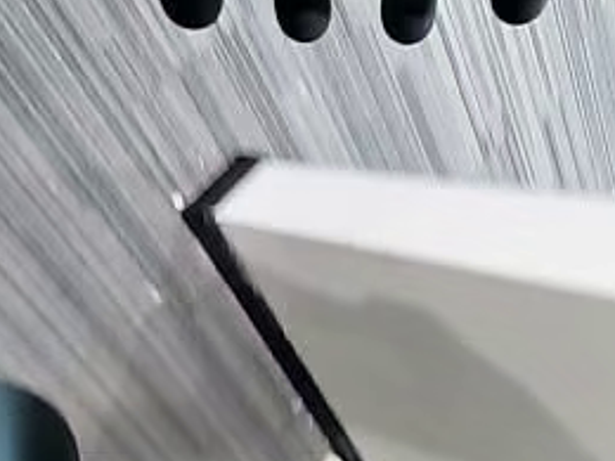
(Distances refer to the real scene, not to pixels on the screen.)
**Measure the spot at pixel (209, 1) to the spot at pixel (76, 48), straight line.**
I'd say 21 in.

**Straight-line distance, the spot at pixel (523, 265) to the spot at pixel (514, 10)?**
My estimate is 14 in.

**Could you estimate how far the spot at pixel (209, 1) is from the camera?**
I'd say 7 in.

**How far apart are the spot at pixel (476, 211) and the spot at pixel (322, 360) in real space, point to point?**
Just about 14 in.

